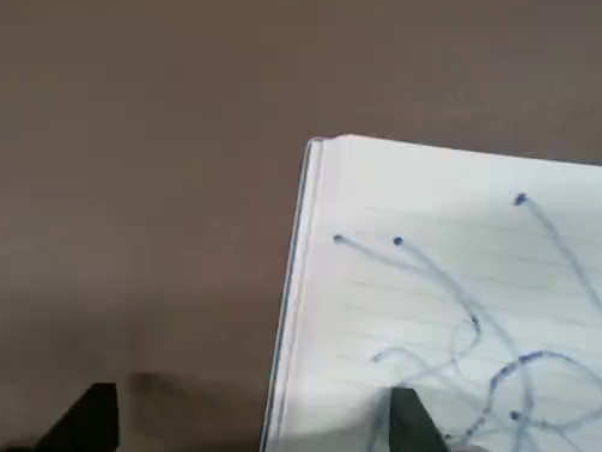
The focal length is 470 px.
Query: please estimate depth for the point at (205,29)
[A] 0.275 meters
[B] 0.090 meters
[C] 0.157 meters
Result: C
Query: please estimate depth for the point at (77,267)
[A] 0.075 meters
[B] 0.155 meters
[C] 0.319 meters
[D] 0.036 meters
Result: B
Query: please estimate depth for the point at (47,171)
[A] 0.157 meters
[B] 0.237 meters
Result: A
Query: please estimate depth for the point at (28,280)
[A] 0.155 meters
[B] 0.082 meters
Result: A
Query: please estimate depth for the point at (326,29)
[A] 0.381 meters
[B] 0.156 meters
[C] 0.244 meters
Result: B
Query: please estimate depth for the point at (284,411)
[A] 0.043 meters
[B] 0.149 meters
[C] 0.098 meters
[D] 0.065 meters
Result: B
